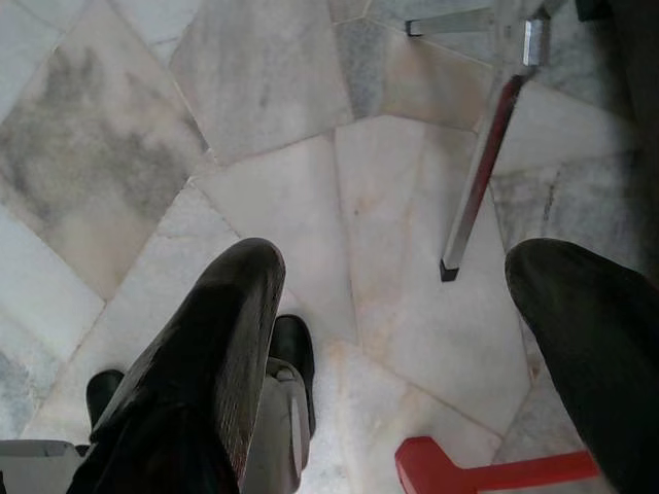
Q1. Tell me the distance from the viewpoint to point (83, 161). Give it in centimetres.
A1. 65.6 centimetres

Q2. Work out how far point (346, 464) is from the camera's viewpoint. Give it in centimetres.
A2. 62.1 centimetres

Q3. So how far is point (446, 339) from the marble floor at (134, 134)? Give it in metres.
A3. 0.587 metres

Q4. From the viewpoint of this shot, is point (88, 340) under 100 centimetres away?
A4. yep

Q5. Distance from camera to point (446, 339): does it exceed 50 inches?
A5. nope

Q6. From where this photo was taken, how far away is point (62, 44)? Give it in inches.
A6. 26.5 inches

